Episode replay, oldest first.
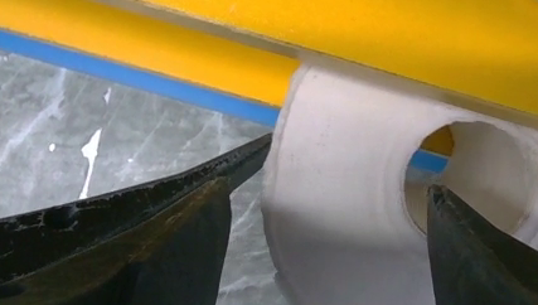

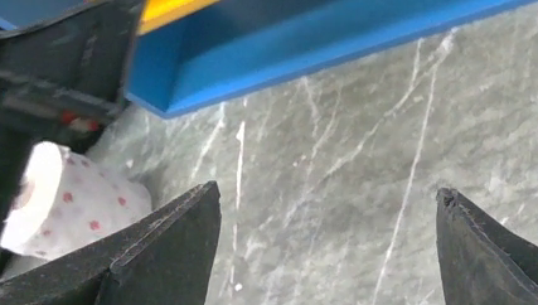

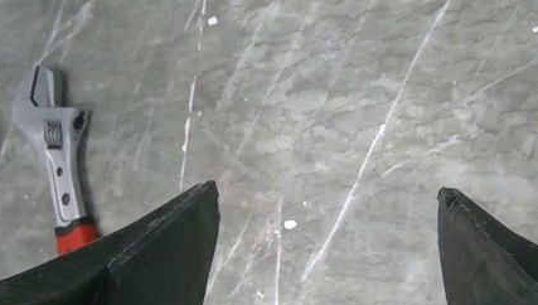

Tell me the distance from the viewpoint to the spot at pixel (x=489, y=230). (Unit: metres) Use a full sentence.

The spot at pixel (x=489, y=230) is at a depth of 0.104 m.

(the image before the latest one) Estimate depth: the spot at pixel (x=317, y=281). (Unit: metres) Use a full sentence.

The camera is separated from the spot at pixel (x=317, y=281) by 0.453 m.

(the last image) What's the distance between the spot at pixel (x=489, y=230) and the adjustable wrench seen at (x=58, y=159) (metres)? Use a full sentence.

From the spot at pixel (x=489, y=230) to the adjustable wrench seen at (x=58, y=159) it is 0.369 m.

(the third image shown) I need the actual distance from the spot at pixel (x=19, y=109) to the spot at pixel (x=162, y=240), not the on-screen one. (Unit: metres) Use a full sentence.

The distance of the spot at pixel (x=19, y=109) from the spot at pixel (x=162, y=240) is about 0.369 m.

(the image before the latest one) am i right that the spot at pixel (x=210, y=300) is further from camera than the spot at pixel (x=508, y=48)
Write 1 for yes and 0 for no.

1

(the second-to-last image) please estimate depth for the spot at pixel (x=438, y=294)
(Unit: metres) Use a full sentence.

Along the camera's viewing axis, the spot at pixel (x=438, y=294) is 0.382 m out.

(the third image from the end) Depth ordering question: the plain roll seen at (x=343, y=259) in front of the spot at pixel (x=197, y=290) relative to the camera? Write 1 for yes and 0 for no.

0

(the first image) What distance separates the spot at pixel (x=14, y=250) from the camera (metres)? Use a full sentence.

The distance between the lens and the spot at pixel (x=14, y=250) is 0.154 m.

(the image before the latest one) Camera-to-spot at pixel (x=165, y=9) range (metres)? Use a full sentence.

The distance between the lens and the spot at pixel (x=165, y=9) is 0.495 m.

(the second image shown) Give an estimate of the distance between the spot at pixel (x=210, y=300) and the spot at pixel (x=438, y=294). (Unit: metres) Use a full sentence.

Measured point to point, the spot at pixel (x=210, y=300) and the spot at pixel (x=438, y=294) are 0.224 m apart.

